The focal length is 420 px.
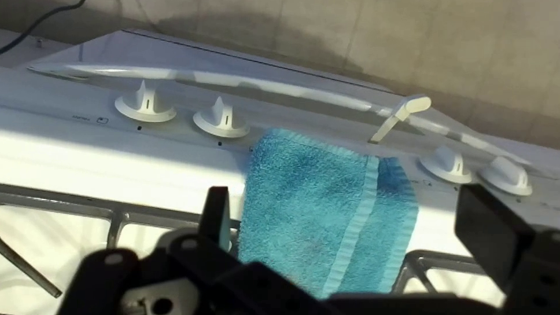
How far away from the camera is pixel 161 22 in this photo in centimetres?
122.1

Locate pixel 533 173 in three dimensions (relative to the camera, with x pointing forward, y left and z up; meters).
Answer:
(0.561, -0.326, -0.020)

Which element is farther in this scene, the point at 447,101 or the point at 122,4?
the point at 447,101

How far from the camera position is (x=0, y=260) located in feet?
1.297

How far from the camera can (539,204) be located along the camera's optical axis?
47.8 centimetres

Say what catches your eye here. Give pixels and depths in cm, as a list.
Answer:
- white latch (404, 113): 49.8 cm
- oven door handle (250, 84): 50.6 cm

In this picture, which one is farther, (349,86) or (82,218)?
(349,86)

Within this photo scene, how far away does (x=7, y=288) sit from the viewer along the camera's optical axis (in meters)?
0.410

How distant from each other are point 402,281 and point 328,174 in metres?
0.143

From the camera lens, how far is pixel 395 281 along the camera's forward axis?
16.87 inches

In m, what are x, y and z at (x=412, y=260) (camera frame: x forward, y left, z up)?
(0.428, -0.131, -0.102)

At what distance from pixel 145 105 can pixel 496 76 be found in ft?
4.196

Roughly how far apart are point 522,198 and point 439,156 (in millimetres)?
100

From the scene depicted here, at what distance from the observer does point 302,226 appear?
1.271ft

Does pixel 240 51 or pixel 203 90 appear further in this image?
pixel 240 51

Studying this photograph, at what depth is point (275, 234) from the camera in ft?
1.255

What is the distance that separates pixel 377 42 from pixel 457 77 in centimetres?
28.5

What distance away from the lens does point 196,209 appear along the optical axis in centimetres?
38.4
